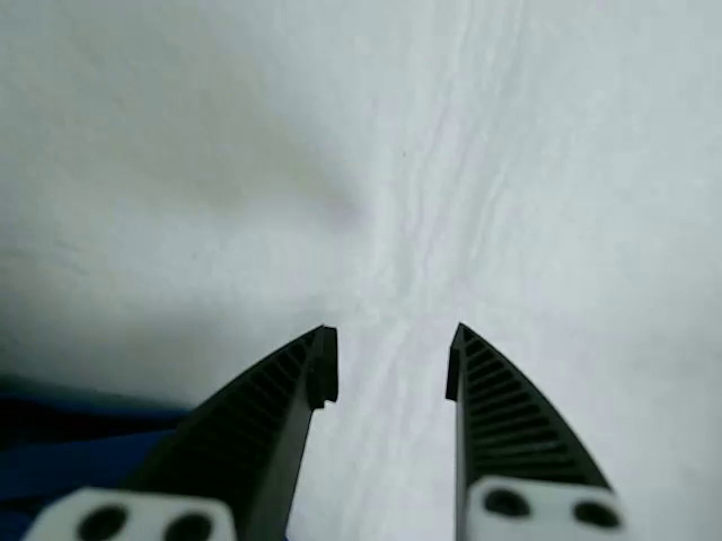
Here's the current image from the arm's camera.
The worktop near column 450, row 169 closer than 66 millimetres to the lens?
no
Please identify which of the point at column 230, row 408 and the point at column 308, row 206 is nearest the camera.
the point at column 230, row 408
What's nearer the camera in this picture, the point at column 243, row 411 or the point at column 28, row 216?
the point at column 243, row 411
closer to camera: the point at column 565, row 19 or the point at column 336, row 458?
the point at column 565, row 19
